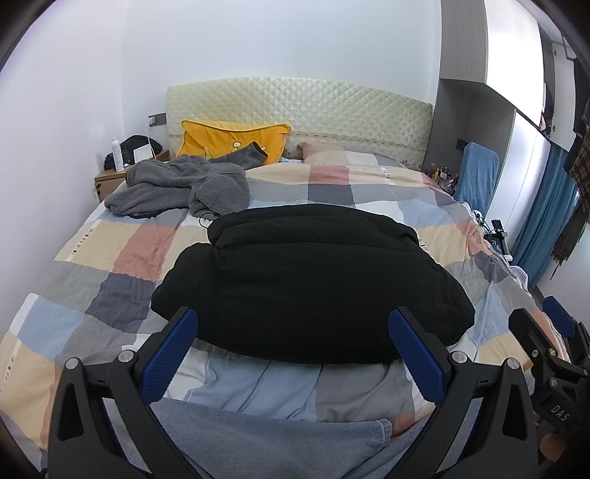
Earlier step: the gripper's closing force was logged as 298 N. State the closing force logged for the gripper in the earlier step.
The logged closing force was 298 N.
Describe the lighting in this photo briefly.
Bright and fairly even.
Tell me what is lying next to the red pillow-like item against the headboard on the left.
It's yellow, not red; a grey garment lies by it.
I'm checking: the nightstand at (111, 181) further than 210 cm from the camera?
nope
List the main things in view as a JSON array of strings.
["bed", "patchwork-patterned bedding", "headboard", "black padded item", "grey garment", "yellow item", "nightstand", "white bottle", "blue towel", "blue curtain", "cabinet", "gripper jaws"]
